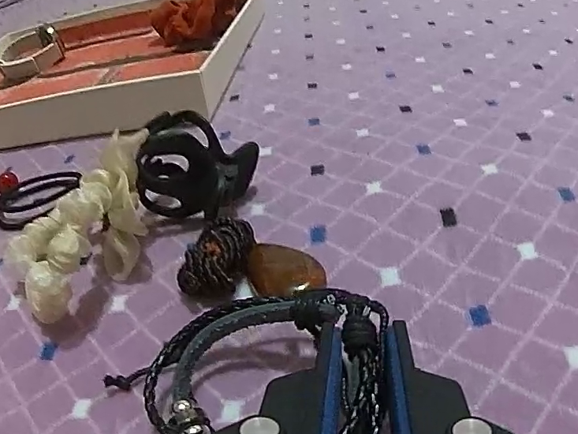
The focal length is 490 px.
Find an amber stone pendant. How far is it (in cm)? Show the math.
Position in the image: (282, 267)
Opposite edges: (247, 269), (325, 269)
Apparent span = 325 - 247 = 78 px
Physical span: about 2.9 cm
Depth = focal length * physical span / apparent span = 490 * 2.9 / 78 = 18.2 cm
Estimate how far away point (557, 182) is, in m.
0.209
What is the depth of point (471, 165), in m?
0.225
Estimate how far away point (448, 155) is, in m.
0.234
